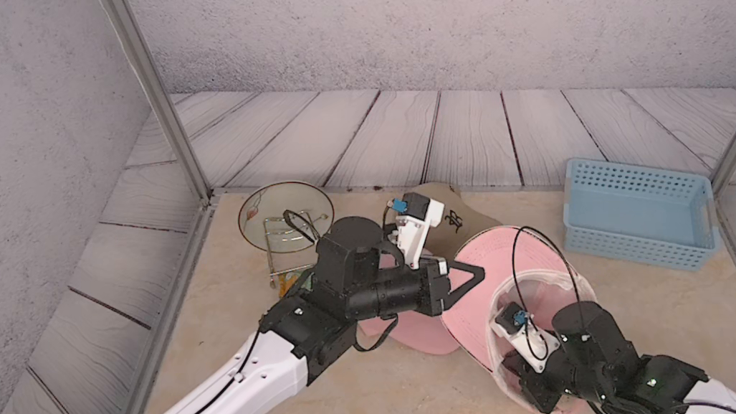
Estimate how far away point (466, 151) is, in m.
1.183
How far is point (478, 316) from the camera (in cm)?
70.5
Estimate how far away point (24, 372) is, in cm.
72.4
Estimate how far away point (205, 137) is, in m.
1.157
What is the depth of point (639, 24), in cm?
97.5
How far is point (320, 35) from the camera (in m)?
0.991
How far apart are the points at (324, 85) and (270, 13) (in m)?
0.164
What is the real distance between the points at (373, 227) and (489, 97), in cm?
58.7
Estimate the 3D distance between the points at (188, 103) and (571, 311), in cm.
87.6
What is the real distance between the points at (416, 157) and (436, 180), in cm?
8.5
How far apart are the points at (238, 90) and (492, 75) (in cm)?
50.4
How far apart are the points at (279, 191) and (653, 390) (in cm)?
71.0
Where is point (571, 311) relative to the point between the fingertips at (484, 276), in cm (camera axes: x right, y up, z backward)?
9.7, -3.6, 6.5
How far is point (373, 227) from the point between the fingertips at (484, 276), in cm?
18.5
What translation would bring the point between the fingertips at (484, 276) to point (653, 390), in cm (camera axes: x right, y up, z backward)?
16.5, -10.8, 13.5
